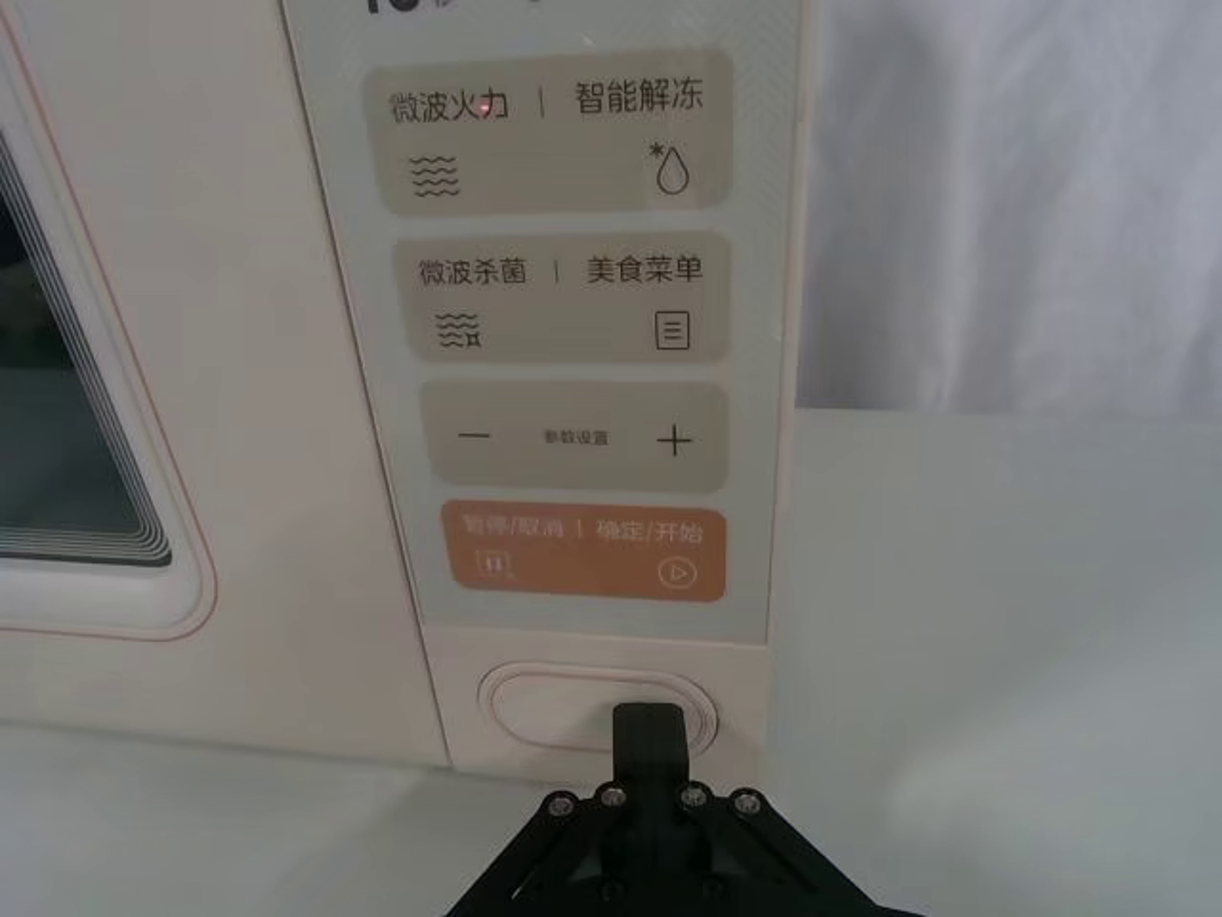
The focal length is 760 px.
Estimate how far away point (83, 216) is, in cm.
13.8
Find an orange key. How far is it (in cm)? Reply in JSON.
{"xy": [583, 551], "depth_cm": 15.5}
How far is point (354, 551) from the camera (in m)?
0.165
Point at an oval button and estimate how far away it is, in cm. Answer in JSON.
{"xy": [545, 705], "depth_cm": 17.9}
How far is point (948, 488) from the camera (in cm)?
33.4
